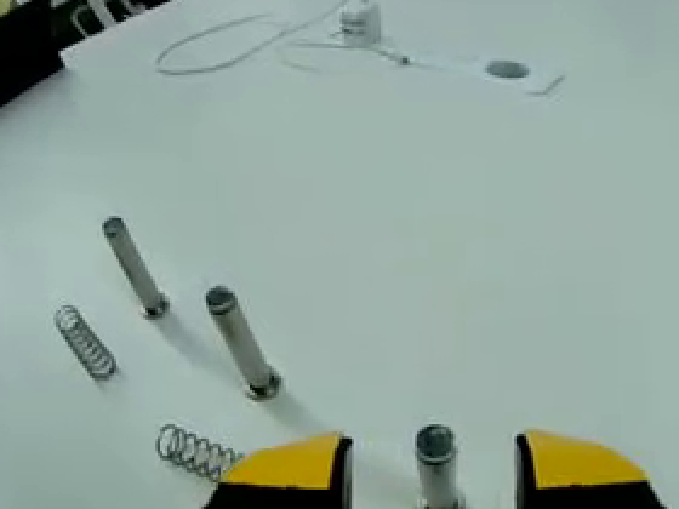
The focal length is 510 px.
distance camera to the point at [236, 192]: 33.3 centimeters
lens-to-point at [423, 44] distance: 48.7 centimeters
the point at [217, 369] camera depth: 23.0 centimeters
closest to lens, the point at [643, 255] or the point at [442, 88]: The point at [643, 255]
